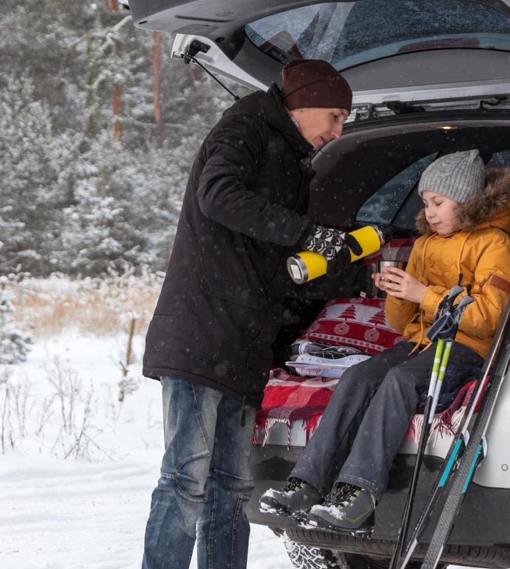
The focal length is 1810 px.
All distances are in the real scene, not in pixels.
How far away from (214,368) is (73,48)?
42.7 metres

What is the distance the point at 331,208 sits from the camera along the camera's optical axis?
7786mm

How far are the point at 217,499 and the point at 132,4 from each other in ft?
5.65

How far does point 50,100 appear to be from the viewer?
48.8 meters

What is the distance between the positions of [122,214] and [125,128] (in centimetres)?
601

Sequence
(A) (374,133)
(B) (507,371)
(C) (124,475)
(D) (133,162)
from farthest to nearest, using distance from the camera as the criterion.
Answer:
(D) (133,162) > (C) (124,475) > (A) (374,133) > (B) (507,371)

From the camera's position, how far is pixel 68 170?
42.0 m

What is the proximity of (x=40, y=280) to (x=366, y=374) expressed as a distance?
113 feet

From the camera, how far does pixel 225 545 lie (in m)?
6.29

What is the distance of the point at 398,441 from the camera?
17.5 ft

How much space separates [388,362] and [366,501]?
85 centimetres

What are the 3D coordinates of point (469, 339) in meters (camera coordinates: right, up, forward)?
(0.69, -0.18, 5.83)

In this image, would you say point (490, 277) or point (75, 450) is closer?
point (490, 277)

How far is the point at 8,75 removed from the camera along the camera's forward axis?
46349 mm

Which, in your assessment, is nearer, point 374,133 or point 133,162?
point 374,133

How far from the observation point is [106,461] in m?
12.0

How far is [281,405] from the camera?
6270 mm

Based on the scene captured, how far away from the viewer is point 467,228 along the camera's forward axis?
623cm

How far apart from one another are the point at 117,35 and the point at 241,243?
127 feet

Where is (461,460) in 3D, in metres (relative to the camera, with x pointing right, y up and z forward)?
(0.57, -0.48, 4.96)

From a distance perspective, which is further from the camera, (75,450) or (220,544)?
(75,450)

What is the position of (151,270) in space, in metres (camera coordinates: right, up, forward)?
(-2.23, 0.29, 38.87)

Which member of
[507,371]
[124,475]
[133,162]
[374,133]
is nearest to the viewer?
[507,371]
